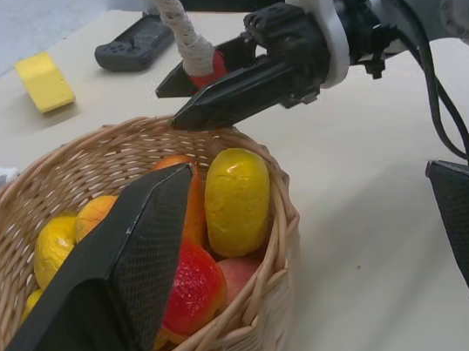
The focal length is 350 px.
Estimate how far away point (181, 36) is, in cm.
19.2
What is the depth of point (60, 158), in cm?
25.6
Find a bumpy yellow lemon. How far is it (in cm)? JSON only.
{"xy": [237, 185], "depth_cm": 21.2}
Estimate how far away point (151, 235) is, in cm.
7.0
